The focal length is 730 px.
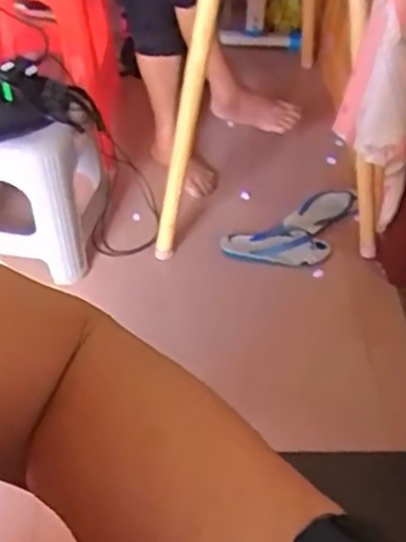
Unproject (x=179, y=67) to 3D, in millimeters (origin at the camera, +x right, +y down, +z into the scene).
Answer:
(-50, -443, 1619)

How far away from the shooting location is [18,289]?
0.34m

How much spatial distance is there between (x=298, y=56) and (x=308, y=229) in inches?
32.73

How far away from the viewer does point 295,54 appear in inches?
90.54

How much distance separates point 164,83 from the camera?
1.66m

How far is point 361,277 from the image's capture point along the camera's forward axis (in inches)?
62.91

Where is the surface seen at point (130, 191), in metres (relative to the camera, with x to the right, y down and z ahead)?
(-0.166, -0.183, 1.713)

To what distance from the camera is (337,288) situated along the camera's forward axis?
1.56 meters

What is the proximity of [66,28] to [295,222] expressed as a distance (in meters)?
0.68

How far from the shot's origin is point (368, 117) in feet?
4.26

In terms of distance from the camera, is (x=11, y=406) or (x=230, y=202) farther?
(x=230, y=202)

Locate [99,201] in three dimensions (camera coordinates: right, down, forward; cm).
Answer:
(-24.4, -16.3, 174.4)

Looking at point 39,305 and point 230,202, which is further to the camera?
point 230,202

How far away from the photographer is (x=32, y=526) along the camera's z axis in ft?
3.59

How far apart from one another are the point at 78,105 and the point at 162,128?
1.153ft

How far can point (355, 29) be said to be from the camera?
1.46 meters

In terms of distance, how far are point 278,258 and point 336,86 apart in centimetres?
87.6

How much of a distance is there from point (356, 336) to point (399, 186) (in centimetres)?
33.6

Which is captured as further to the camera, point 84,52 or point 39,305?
point 84,52

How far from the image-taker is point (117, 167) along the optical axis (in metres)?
1.69

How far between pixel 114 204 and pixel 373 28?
77.0 centimetres
